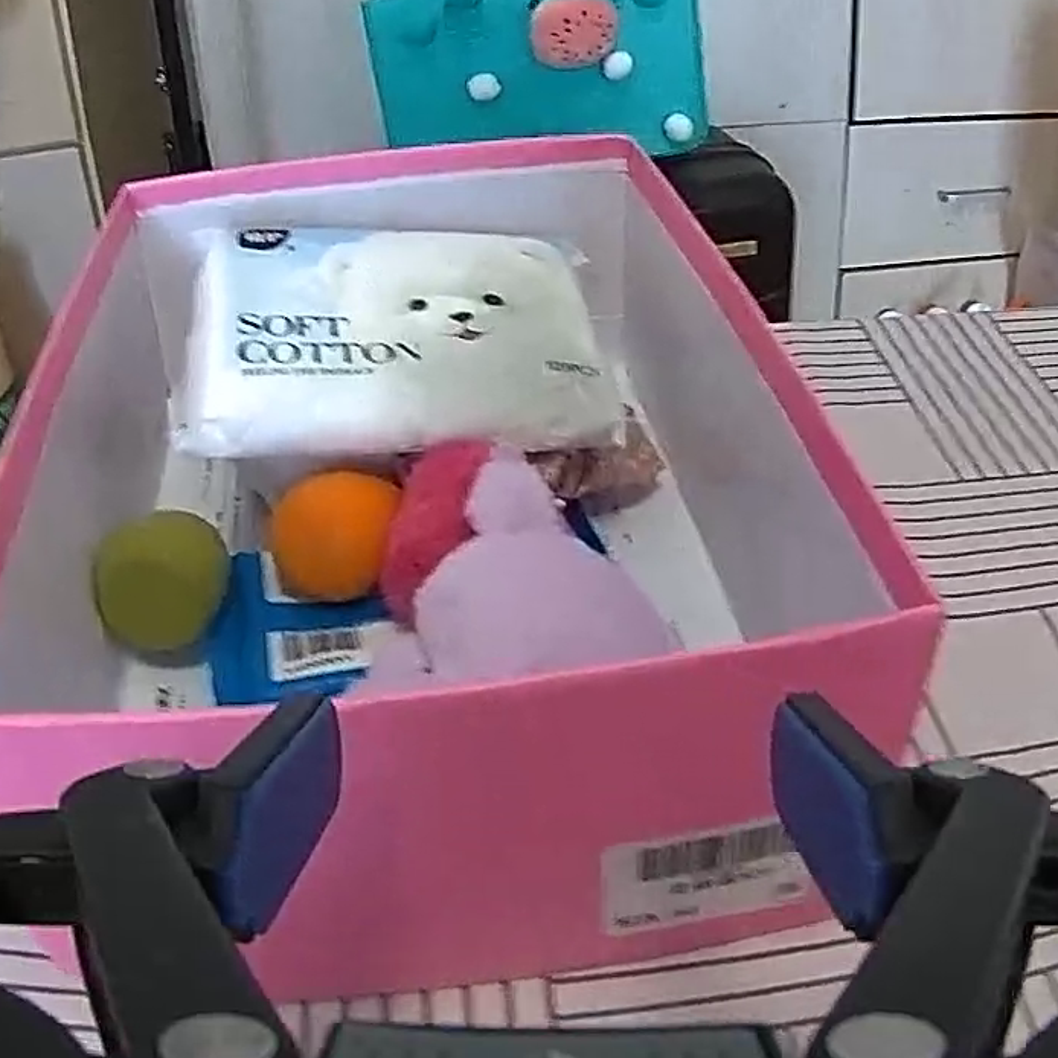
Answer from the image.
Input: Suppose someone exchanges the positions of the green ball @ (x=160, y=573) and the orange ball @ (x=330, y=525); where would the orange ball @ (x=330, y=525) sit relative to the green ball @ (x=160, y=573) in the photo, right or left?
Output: Left.
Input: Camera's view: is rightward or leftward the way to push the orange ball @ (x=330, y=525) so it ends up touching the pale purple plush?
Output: Rightward.
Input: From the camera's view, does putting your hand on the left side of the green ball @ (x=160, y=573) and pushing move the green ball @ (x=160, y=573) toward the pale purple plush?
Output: Yes.
